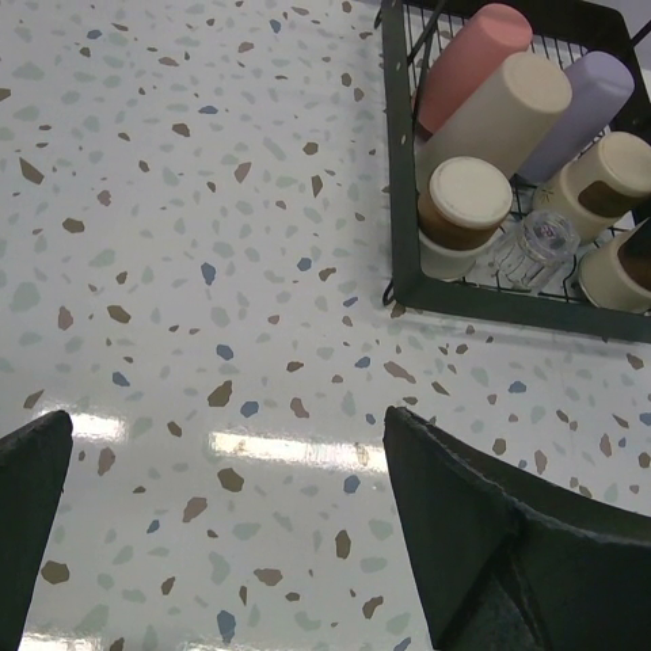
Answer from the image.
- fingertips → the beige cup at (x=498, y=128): 382 millimetres.
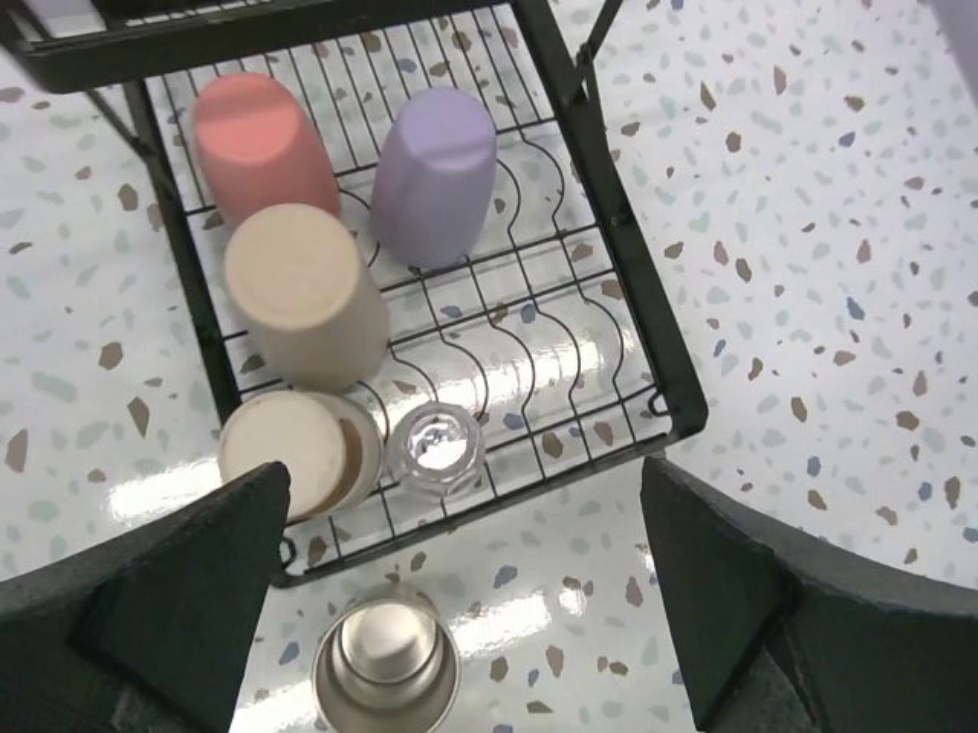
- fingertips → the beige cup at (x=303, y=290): 156 millimetres.
